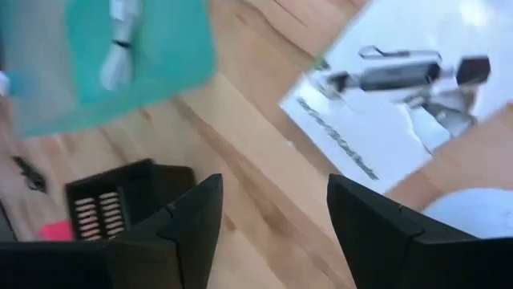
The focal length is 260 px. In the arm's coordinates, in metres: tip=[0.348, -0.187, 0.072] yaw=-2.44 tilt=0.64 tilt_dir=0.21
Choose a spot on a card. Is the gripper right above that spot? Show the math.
Card: at (388, 101)
Going straight down, the gripper lands at: (327, 167)
Offset right in the picture ≈ 0.033 m
Offset up in the picture ≈ 0.039 m
Picture right, in the arm's axes = (cos(yaw), sin(yaw)) = (cos(-2.44), sin(-2.44)) = (-0.764, -0.645)
Picture up, in the arm's axes = (-sin(yaw), cos(yaw)) = (0.645, -0.764)
Move = offset right × picture right + offset up × picture up = 0.033 × (-0.764, -0.645) + 0.039 × (0.645, -0.764) = (0.000, -0.051) m
New position = tip + move = (0.348, -0.187) + (0.000, -0.051) = (0.348, -0.238) m
Distance to move = √(0.000² + (-0.051)²) = 0.051 m
Lined up (within 0.02 m)? 0.051 ≥ 0.02, so no
